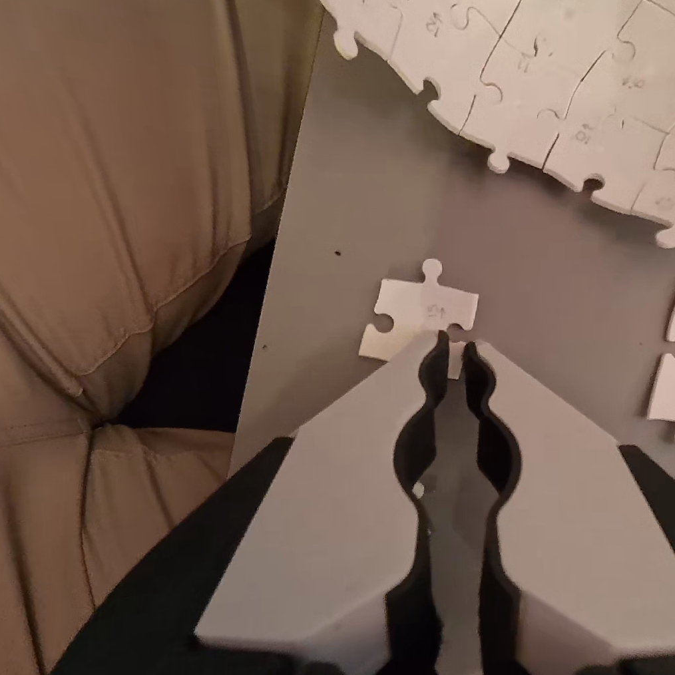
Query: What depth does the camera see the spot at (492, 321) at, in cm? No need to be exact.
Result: Around 15 cm
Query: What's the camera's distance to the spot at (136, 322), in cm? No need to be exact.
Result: Around 31 cm
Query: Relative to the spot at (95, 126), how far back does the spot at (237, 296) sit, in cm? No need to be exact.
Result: Around 9 cm
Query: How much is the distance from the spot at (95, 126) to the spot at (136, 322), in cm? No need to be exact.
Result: Around 9 cm
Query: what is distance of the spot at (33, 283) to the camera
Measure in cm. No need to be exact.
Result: Around 29 cm
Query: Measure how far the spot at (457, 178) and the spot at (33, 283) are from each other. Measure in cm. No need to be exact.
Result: Around 21 cm
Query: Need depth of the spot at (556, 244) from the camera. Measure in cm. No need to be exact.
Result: Around 14 cm
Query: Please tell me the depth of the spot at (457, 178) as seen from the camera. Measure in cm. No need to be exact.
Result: Around 16 cm
